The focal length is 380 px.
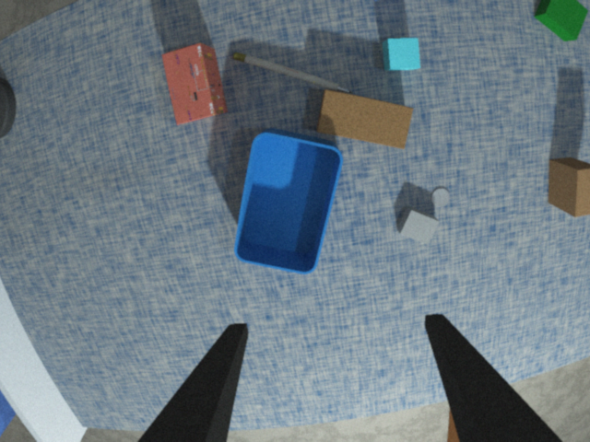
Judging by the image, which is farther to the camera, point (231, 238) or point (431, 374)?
point (431, 374)

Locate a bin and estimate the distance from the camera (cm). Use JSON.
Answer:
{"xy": [287, 200], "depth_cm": 45.3}

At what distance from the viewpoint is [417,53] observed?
36.3 cm

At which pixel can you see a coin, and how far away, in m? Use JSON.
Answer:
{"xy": [440, 197], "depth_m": 0.445}

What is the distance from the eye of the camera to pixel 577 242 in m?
0.459

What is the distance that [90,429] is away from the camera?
1.563 metres

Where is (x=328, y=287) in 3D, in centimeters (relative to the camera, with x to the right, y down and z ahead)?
(4.3, 8.7, 49.2)

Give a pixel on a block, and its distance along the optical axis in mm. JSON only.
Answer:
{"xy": [401, 54], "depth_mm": 364}

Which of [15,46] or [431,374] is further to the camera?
[431,374]

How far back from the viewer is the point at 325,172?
440 millimetres

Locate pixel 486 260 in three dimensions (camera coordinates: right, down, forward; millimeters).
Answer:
(259, 54, 472)

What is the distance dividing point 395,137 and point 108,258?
408mm

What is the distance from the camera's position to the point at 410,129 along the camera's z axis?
42.2 centimetres

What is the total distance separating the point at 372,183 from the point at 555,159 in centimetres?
25.3

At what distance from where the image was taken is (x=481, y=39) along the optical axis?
380 mm

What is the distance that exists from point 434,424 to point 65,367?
1.492 meters

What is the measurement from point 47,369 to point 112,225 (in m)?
0.363

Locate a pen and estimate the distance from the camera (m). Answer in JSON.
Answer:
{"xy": [289, 72], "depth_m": 0.399}

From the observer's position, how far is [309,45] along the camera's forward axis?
1.299 feet

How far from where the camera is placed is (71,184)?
459mm

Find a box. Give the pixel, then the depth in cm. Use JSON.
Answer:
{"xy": [364, 119], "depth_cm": 38.5}
